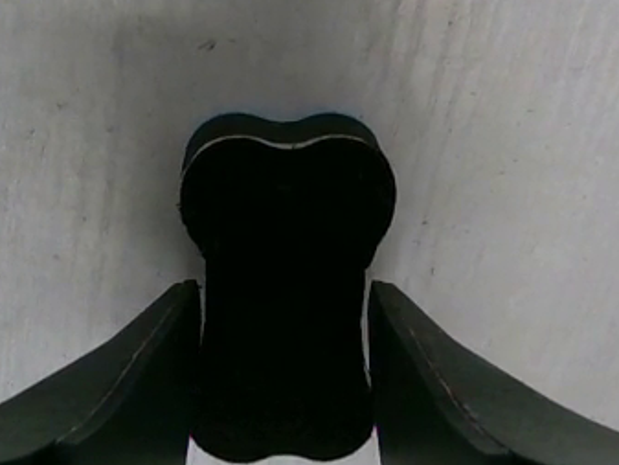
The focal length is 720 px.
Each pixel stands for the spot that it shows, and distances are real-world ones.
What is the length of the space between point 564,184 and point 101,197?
0.328ft

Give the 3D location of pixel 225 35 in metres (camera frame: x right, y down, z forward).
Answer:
(-0.017, -0.038, 0.139)

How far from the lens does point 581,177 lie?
6.22 inches

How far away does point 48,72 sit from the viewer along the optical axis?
138 mm

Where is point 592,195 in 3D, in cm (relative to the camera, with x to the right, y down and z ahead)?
(6.2, -0.8, 16.0)

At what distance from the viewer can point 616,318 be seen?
173mm

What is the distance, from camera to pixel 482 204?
0.158 metres

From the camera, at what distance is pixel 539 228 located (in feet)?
0.531

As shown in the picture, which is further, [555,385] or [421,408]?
[555,385]

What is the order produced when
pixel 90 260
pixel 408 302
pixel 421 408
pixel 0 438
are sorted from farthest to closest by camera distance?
1. pixel 90 260
2. pixel 408 302
3. pixel 421 408
4. pixel 0 438

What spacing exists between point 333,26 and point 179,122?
0.119 ft

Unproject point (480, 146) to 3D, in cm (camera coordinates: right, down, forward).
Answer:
(3.6, -1.8, 15.3)

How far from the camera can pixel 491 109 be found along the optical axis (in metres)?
0.150

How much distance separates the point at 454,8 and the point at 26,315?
4.42 inches

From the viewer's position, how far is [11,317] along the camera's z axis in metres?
0.158

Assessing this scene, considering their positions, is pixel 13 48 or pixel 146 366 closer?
pixel 146 366

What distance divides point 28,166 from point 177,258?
36 mm

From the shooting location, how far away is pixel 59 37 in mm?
136

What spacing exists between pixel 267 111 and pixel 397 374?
61 millimetres

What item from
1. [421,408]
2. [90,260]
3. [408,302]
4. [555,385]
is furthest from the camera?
[555,385]

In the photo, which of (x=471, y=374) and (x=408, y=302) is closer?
(x=471, y=374)

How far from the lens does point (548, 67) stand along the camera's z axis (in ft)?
0.485
